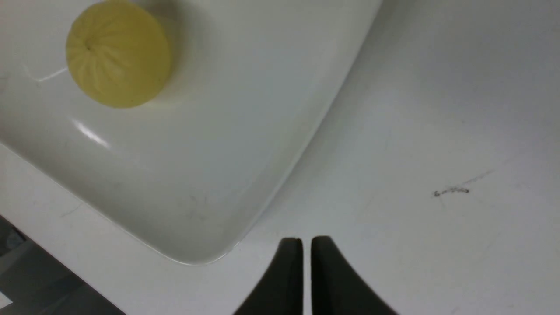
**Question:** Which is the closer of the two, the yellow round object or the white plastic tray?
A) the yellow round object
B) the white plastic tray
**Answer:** A

